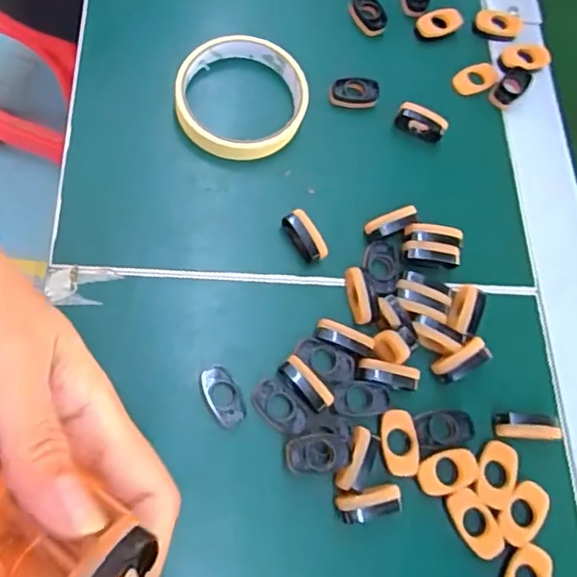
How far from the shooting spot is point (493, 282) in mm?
386

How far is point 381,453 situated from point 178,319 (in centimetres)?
13.0

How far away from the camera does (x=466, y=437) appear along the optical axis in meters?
0.349

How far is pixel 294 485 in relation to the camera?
1.100 feet

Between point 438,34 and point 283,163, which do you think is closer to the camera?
point 283,163

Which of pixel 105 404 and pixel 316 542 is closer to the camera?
pixel 105 404

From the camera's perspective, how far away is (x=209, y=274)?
351mm

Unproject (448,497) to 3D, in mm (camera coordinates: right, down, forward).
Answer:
(79, 104, 340)

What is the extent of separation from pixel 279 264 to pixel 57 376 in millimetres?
193

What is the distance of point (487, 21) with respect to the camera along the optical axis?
16.92 inches

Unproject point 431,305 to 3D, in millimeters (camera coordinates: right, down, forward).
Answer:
(79, 6, 356)

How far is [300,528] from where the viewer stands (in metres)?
0.332

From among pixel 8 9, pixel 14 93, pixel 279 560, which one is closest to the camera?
pixel 279 560

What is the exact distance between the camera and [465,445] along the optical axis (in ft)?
1.142

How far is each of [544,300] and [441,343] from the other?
8.4cm

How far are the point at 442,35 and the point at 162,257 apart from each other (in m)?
0.263

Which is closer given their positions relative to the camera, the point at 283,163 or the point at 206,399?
the point at 206,399

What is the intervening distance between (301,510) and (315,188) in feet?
0.607

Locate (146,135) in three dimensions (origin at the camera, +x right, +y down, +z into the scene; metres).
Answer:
(-0.095, -0.102, 0.367)

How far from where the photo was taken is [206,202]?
14.27 inches

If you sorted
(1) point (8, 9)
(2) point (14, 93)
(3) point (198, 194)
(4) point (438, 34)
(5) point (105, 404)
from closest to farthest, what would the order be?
(5) point (105, 404) < (3) point (198, 194) < (4) point (438, 34) < (1) point (8, 9) < (2) point (14, 93)

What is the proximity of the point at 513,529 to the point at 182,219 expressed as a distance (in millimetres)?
242

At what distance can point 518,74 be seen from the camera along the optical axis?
42.2cm
